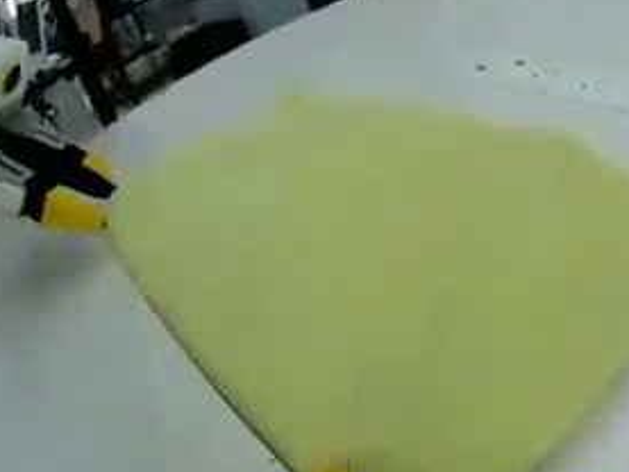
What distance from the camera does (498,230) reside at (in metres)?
0.209

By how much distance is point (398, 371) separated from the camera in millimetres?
171

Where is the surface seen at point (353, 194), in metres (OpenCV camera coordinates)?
(0.022, -0.024, 0.274)

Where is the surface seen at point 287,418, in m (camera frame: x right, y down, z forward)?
(-0.013, 0.069, 0.175)

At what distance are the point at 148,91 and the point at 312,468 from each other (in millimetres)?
4362

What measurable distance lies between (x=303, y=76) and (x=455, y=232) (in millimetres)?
338

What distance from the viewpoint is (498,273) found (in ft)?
0.619

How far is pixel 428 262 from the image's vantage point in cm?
21.0

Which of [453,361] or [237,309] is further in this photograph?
[237,309]

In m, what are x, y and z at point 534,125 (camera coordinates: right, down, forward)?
(0.139, -0.074, 0.282)

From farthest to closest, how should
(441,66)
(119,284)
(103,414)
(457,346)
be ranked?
(441,66) > (119,284) > (103,414) > (457,346)

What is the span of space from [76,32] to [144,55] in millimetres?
3849

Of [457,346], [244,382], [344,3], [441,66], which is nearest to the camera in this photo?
[457,346]

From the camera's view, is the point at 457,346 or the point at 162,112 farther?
the point at 162,112

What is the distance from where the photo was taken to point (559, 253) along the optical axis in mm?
183

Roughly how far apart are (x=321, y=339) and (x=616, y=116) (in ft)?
0.776

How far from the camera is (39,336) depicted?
0.295 m

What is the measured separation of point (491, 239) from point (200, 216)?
0.623ft

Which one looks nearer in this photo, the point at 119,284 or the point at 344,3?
the point at 119,284

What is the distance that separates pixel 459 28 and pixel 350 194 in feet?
1.072

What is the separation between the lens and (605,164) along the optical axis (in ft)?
0.735

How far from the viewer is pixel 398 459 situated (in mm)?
142

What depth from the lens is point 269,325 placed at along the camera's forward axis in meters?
0.217
